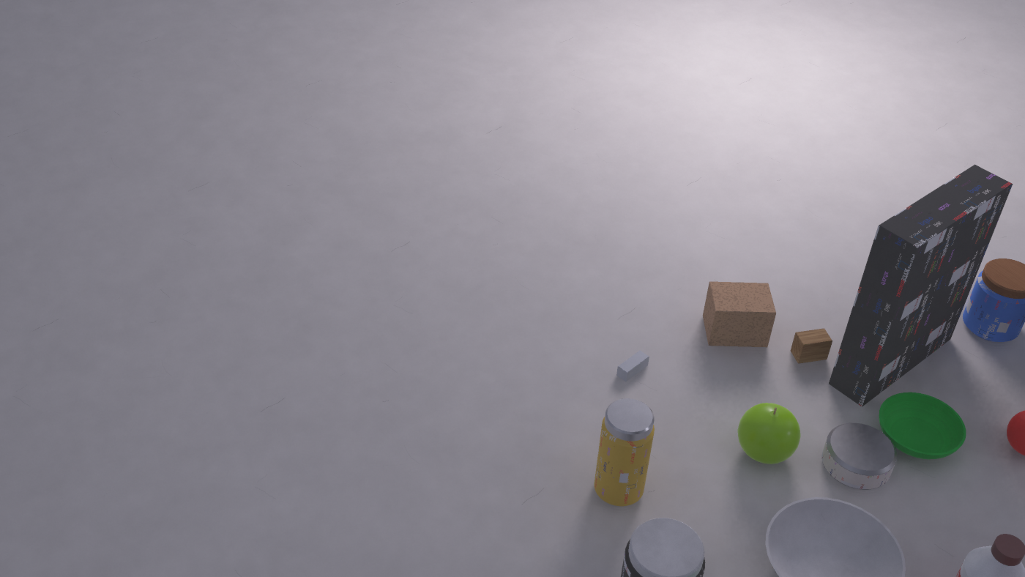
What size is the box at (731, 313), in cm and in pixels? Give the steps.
Physical span ≈ 9.8 cm
Edge pixels: (703, 313), (775, 315)
Span in the image = √((775 - 703)² + (315 - 313)²) = 72 px
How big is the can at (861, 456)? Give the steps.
Physical span ≈ 8.3 cm
Edge pixels: (825, 443), (892, 468)
Span in the image = √((892 - 825)² + (468 - 443)²) = 72 px
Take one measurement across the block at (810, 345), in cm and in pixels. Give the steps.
Physical span ≈ 5.4 cm
Edge pixels: (791, 348), (831, 343)
Span in the image = √((831 - 791)² + (348 - 343)²) = 40 px
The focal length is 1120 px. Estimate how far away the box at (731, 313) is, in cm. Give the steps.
Depth = focal length · physical span / span in the image = 1120 · 9.8 / 72 = 152.4 cm
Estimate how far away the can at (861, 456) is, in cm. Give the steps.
Depth = focal length · physical span / span in the image = 1120 · 8.3 / 72 = 129.1 cm
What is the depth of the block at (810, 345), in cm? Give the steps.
Depth = focal length · physical span / span in the image = 1120 · 5.4 / 40 = 151.2 cm
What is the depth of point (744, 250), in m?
1.713
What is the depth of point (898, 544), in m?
1.254
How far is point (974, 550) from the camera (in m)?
1.168
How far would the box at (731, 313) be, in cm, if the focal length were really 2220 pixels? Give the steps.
Depth = focal length · physical span / span in the image = 2220 · 9.8 / 72 = 302.2 cm
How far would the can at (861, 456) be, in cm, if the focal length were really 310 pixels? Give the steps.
Depth = focal length · physical span / span in the image = 310 · 8.3 / 72 = 35.7 cm
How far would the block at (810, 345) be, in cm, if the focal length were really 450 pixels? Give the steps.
Depth = focal length · physical span / span in the image = 450 · 5.4 / 40 = 60.8 cm
